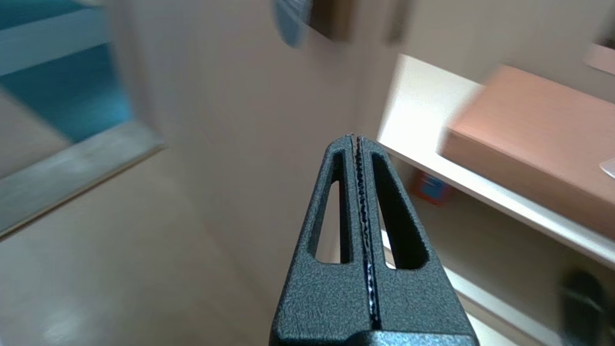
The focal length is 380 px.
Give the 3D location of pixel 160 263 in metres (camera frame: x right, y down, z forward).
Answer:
(-0.435, 0.267, 1.144)

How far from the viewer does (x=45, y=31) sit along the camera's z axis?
6.819 feet

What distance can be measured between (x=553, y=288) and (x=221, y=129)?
101.9 cm

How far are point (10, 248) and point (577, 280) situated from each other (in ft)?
5.401

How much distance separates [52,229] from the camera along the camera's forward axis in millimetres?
1198

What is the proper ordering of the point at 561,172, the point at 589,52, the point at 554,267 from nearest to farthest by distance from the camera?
the point at 561,172 → the point at 589,52 → the point at 554,267

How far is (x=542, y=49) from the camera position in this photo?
1.026 m

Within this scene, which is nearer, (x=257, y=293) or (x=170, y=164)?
(x=257, y=293)

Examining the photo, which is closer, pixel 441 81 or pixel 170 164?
pixel 441 81

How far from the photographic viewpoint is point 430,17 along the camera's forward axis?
118.5 centimetres

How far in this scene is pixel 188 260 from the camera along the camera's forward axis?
1155mm

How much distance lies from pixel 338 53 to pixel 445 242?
3.074 ft

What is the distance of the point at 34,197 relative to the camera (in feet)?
4.163

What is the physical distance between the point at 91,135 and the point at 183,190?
0.486 meters

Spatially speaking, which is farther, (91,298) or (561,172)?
(91,298)

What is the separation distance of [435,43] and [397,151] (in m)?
0.511

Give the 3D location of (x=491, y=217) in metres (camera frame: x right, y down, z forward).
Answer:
(0.608, 0.146, 1.250)

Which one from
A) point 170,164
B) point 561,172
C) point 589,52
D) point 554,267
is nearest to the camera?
point 561,172

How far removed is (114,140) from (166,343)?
850mm

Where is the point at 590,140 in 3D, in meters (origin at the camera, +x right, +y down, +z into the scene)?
(0.652, -0.076, 0.858)

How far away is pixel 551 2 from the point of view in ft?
3.117

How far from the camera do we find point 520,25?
102.8 centimetres

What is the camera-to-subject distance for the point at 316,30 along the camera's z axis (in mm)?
384
